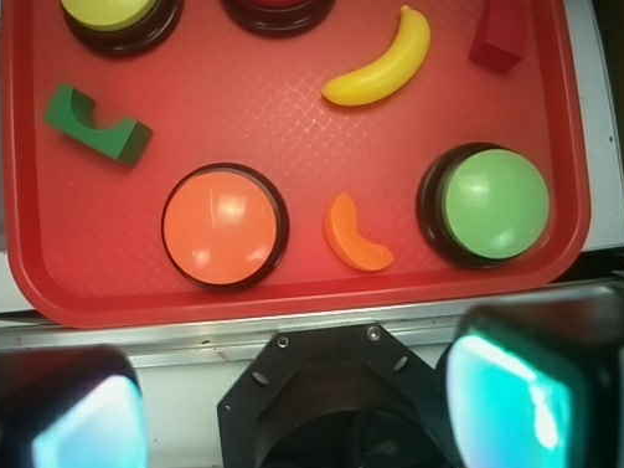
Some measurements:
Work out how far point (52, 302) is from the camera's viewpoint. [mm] about 258 millimetres
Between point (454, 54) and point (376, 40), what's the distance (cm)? about 5.6 centimetres
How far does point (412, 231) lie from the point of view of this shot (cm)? about 27.7 centimetres
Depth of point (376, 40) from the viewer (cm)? about 27.9 centimetres
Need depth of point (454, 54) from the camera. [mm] about 281 millimetres
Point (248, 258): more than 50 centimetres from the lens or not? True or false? false
